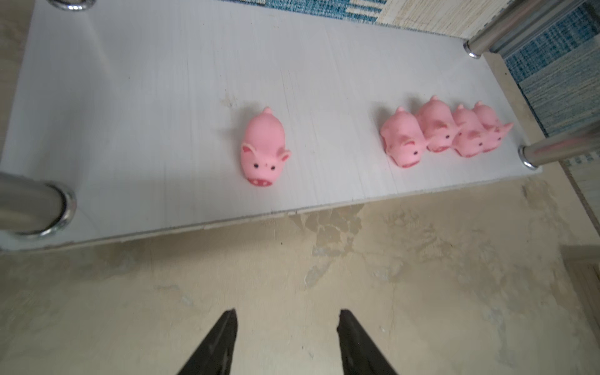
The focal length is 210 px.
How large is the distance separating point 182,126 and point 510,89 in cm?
62.0

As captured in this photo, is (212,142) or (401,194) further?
(401,194)

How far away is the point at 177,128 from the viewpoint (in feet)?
0.499

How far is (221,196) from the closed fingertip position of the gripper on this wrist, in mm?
80

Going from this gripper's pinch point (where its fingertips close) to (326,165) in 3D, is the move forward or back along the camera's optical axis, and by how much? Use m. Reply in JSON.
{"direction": "forward", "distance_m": 0.083}

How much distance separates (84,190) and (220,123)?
0.091 m

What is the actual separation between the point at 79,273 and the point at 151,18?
20.1 centimetres

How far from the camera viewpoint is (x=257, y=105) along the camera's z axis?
176 millimetres

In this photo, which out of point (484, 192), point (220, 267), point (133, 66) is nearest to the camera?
point (133, 66)

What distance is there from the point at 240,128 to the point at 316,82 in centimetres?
9.0

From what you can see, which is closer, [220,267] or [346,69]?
[220,267]

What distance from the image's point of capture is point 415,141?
177mm

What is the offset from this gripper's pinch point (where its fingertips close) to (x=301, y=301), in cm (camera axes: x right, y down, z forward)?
(1.3, 5.6, 10.5)

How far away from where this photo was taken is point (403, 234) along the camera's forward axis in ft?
0.831

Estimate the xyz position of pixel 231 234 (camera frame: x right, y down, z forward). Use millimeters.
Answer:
(-55, 48, 202)

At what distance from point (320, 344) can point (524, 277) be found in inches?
11.97

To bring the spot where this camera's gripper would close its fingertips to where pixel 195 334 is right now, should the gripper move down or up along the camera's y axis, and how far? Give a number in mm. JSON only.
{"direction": "down", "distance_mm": 66}

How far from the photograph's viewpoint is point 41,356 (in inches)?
5.68

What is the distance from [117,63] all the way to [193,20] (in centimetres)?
7.4

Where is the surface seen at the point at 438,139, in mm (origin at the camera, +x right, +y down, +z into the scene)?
(145, -37, 201)

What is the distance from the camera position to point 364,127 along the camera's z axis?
7.95 inches

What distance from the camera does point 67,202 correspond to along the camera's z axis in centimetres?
11.8

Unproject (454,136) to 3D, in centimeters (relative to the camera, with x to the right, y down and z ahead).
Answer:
(17.4, -4.3, 21.8)

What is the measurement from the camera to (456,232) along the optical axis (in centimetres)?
27.7

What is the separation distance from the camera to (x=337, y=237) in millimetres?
230

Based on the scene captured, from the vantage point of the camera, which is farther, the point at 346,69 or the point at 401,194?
the point at 346,69

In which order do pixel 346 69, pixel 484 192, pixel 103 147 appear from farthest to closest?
pixel 484 192 → pixel 346 69 → pixel 103 147
